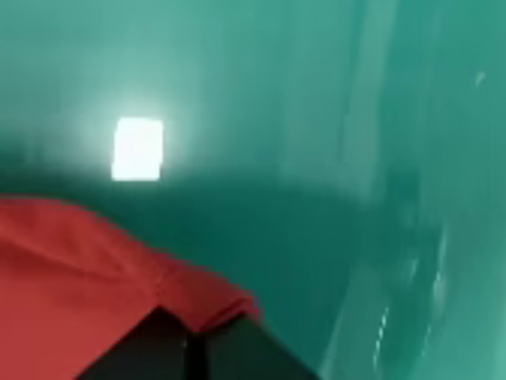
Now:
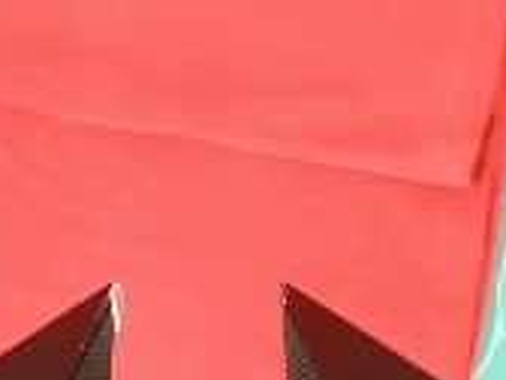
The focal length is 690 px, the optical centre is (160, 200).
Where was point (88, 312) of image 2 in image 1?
on the gripper
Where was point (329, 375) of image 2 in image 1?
on the gripper
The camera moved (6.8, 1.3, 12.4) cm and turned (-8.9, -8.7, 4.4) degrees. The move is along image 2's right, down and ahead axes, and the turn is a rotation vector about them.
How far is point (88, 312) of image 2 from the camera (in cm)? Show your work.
In image 1: it moves with the camera, so can't triangulate
Depth ~ 14.8 cm
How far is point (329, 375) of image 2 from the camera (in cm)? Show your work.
In image 1: it moves with the camera, so can't triangulate
Depth ~ 13.5 cm
